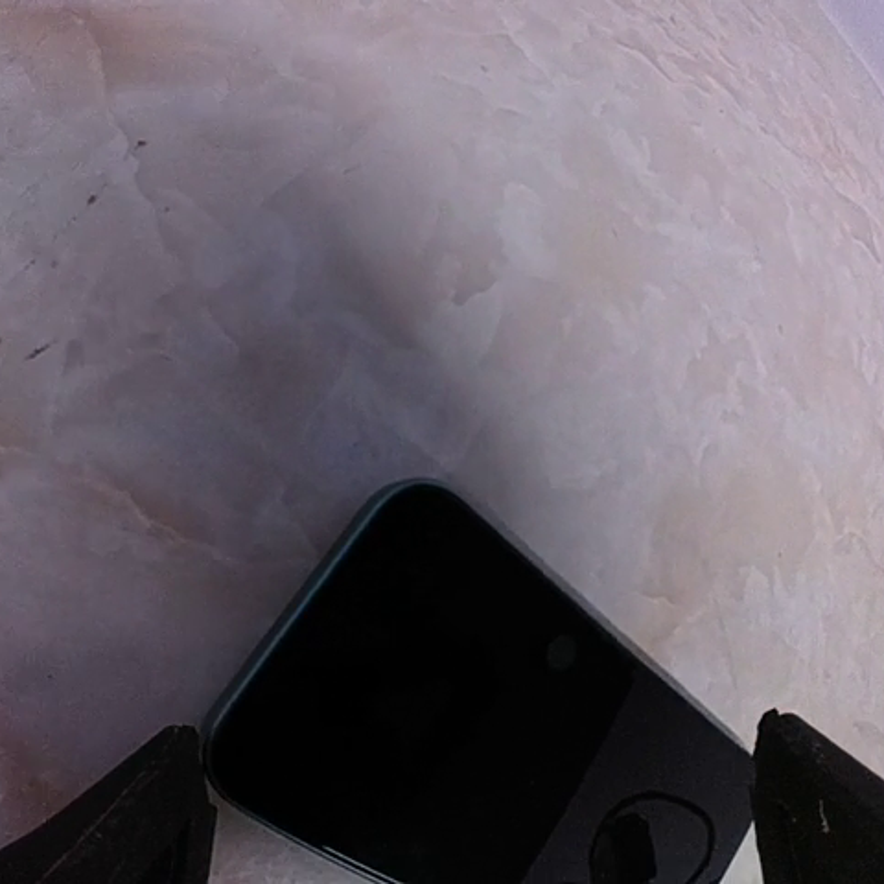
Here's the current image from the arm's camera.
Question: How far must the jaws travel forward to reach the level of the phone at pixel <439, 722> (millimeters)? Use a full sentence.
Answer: Depth-wise, along the approach, the phone at pixel <439, 722> lies in front of the fingers by 20 millimeters.

